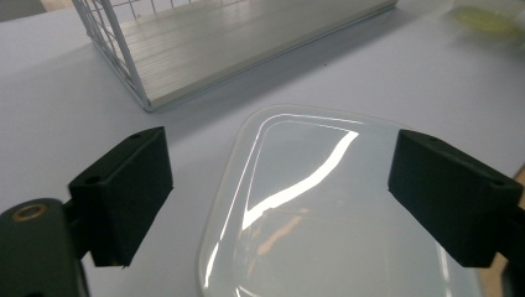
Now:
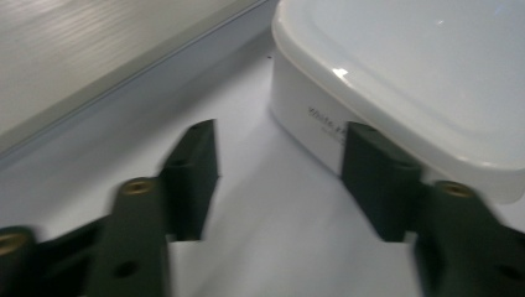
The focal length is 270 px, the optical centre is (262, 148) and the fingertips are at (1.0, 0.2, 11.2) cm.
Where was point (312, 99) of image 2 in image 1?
[356, 69]
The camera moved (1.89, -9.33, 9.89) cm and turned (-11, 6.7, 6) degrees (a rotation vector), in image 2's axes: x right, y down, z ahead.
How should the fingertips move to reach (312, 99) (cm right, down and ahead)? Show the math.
Same point in image 1: (356, 69)
Lens distortion: small
With the camera's turn undone = (356, 69) rotated by (11, -6.7, -6) degrees = (316, 4)
Parallax in y = 4 - 99 = -95 px
Pixels from centre = 4 - 148 = -144 px
Depth = (focal length * move down - pixels from centre * move ahead) / parallax = (270 * (-9.33) - (-144) * 9.89) / (-95) = (-2519.1 - (-1424.16)) / (-95) = -1094.94 / (-95) = 11.5 cm
Right of the camera = (x - centre x) * depth / focal length = (312 - 262) * 11.5 / 270 = 2.1 cm
Down from the camera = (y - centre y) * depth / focal length = (99 - 148) * 11.5 / 270 = -2.1 cm
Offset = (right, down, depth) - fingertips = (2.1, -2.1, 11.5) - (1.0, 0.2, 11.2) = (1.1, -2.3, 0.3) cm
Is that point where the fingertips would close? no
